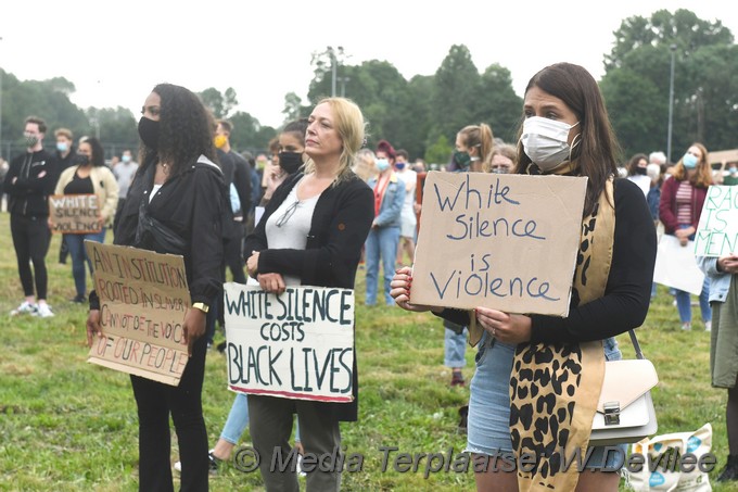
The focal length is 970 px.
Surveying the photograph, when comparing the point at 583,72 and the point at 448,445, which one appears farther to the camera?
the point at 448,445

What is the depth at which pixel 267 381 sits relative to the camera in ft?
13.8

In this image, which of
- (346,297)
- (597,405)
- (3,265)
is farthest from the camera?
(3,265)

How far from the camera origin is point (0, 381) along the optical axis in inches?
316

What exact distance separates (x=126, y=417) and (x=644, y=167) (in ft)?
28.1

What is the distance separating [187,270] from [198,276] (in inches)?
3.1

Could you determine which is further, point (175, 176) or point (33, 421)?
point (33, 421)

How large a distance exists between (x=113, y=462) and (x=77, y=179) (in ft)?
21.9

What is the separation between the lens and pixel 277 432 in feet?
13.9

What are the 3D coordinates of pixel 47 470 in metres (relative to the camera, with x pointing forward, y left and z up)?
(5.75, 1.90, -1.33)

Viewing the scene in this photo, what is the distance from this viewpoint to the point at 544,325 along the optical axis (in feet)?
9.57

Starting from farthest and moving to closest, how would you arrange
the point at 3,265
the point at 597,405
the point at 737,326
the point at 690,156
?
the point at 3,265 → the point at 690,156 → the point at 737,326 → the point at 597,405

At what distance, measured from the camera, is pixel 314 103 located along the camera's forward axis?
197 inches

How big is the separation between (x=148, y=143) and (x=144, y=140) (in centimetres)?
2

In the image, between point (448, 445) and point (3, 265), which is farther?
point (3, 265)

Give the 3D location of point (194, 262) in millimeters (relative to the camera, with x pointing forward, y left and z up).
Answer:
(4422, 792, -74)

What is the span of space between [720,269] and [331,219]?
257cm

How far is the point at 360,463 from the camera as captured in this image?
5.76 m

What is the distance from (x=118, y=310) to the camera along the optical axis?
4.71m

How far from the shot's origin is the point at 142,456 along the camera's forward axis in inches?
183

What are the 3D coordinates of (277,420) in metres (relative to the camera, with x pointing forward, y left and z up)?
(4.25, 0.40, -0.76)

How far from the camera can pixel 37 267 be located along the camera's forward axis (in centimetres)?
1131

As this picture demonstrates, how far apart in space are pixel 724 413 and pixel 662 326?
15.2 ft
